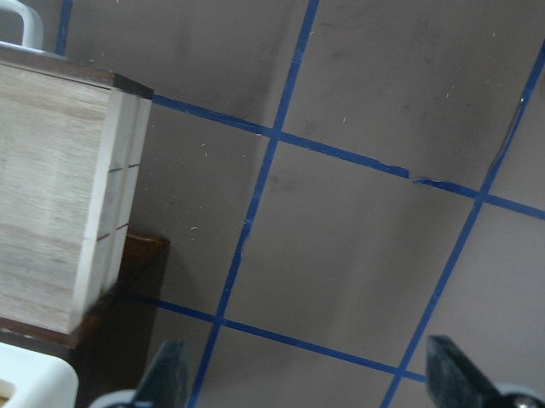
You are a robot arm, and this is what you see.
- Left or right: which way must the jaws travel to line up with the white handle at pixel x=32, y=27?
- Left, as far as I can tell.
- Does the robot need to move its hand up or down, as its camera sees things, to point at the white handle at pixel x=32, y=27?
- Looks like up.
- The white handle at pixel x=32, y=27: how far in front of the fingers, along the direction the hand points? Measure in centimeters.
- 13.2 centimeters in the pointing direction.
